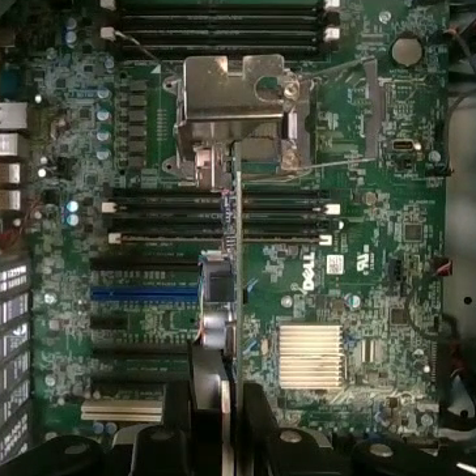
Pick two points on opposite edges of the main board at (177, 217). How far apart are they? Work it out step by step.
Real span ≈ 28.2 cm
Opposite edges: (30, 219), (443, 215)
Apparent span = √((443 − 30)² + (219 − 215)²) = 413 px
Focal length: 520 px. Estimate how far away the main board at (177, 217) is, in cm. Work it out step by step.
Depth = focal length × real span ÷ apparent span = 520 × 28.2 ÷ 413 = 35.5 cm
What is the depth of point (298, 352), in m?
0.349
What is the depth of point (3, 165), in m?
0.340
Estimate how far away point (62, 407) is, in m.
0.363
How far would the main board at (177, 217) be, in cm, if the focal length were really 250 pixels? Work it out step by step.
Depth = focal length × real span ÷ apparent span = 250 × 28.2 ÷ 413 = 17.1 cm
